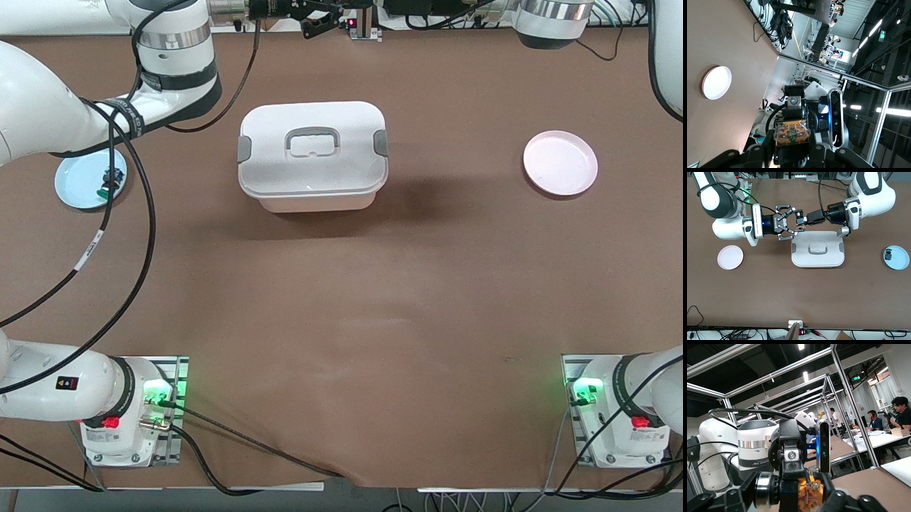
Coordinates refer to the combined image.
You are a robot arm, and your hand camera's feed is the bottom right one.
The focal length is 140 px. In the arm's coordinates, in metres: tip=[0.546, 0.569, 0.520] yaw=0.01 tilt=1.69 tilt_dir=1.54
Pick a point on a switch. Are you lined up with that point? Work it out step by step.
Switch: at (807, 494)
Spot straight below the gripper: (791, 477)
Error right in the picture ≈ 0.016 m
Error up in the picture ≈ -0.038 m
Picture right, in the arm's axes = (cos(yaw), sin(yaw)) = (cos(0.01), sin(0.01)) = (1.000, 0.010)
Picture up, in the arm's axes = (-sin(yaw), cos(yaw)) = (-0.010, 1.000)
Move = error right · picture right + error up · picture up = 0.016 · (1.000, 0.010) + (-0.038) · (-0.010, 1.000) = (0.016, -0.038) m
Target = tip + move = (0.546, 0.569) + (0.016, -0.038) = (0.562, 0.531) m
Length of the move = √(0.016² + (-0.038)²) = 0.041 m
Lined up (within 0.02 m)? 0.041 ≥ 0.02, so no
